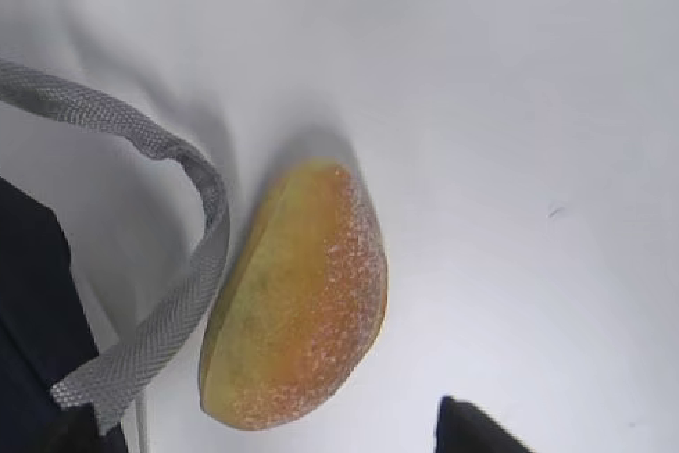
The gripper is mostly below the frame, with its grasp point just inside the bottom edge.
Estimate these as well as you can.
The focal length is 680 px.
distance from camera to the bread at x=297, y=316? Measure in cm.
25.0
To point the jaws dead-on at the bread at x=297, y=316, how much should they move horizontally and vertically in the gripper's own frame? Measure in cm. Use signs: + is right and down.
[1.5, 3.3]
